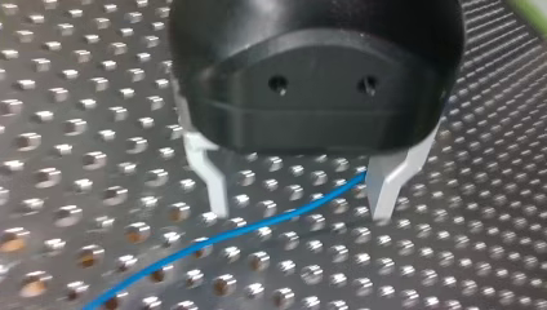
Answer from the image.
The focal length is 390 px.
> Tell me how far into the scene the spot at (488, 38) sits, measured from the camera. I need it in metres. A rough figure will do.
0.38 metres.
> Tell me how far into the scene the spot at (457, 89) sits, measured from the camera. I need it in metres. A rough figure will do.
0.31 metres.
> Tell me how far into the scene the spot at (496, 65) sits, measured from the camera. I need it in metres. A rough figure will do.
0.36 metres.
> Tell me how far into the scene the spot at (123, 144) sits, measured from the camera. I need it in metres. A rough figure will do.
0.19 metres.
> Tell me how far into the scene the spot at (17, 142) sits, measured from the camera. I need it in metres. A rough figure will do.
0.17 metres.
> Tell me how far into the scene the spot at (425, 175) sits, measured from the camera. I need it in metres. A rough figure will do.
0.25 metres.
